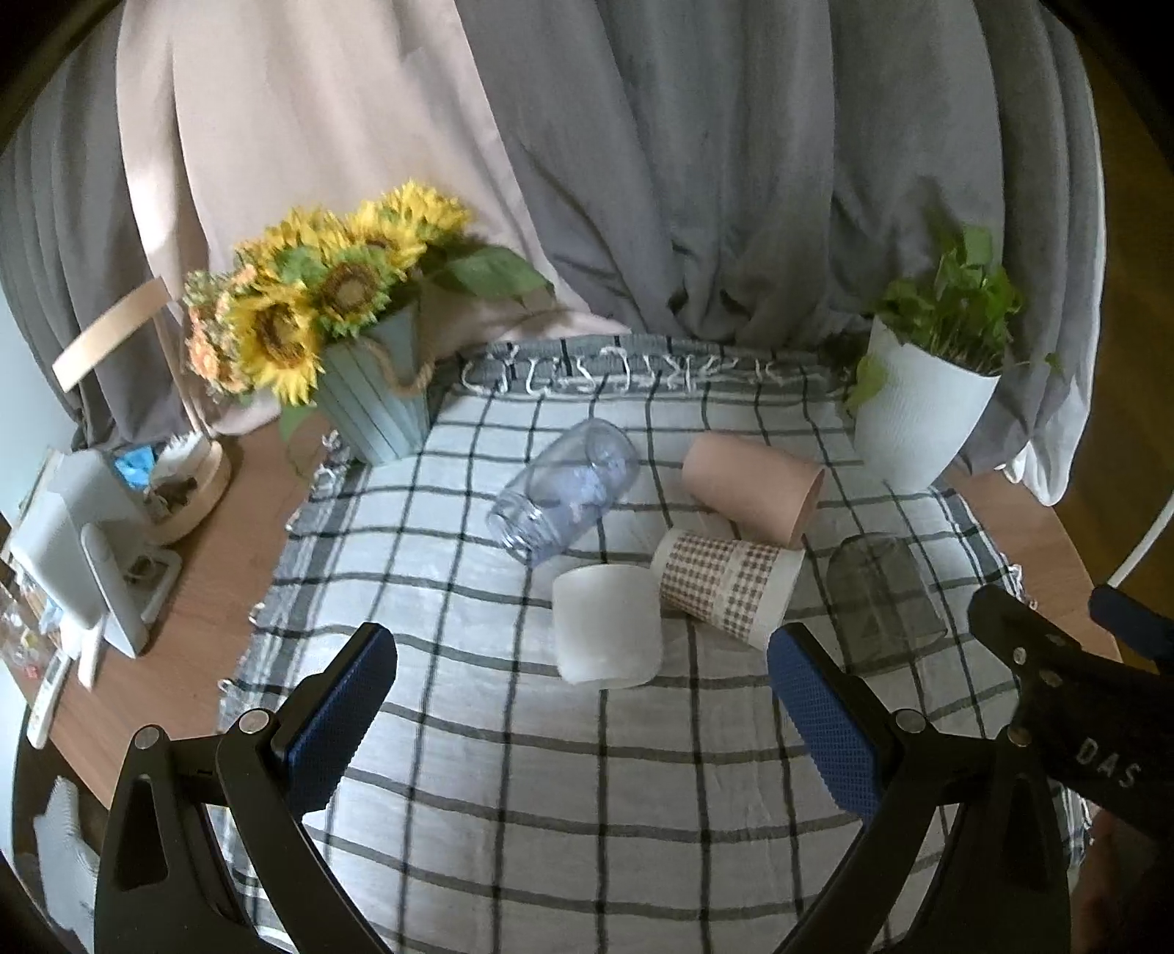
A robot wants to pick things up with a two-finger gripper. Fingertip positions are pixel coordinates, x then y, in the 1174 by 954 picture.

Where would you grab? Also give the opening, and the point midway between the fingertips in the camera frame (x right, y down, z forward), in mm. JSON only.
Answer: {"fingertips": [[536, 635], [679, 630]], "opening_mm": 86, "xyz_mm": [16, 80, 259]}

